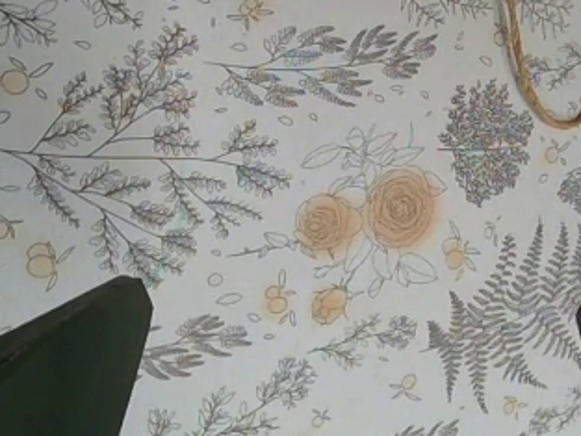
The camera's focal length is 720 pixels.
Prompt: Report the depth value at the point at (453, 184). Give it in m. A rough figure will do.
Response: 0.36 m

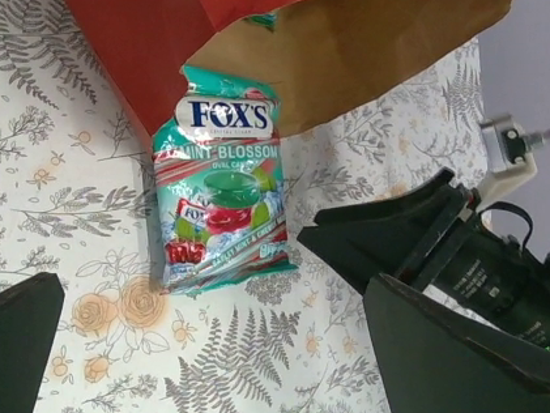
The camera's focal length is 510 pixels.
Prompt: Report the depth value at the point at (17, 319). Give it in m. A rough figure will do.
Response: 0.11 m

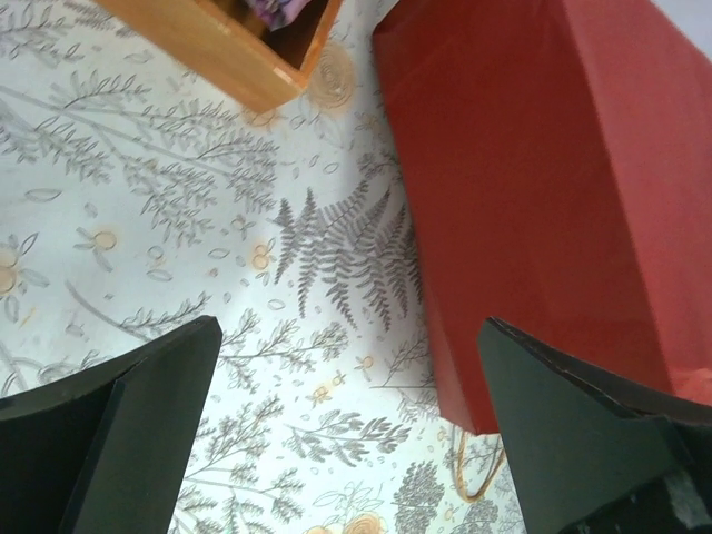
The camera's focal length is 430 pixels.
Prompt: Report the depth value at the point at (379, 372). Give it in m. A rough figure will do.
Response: 0.31 m

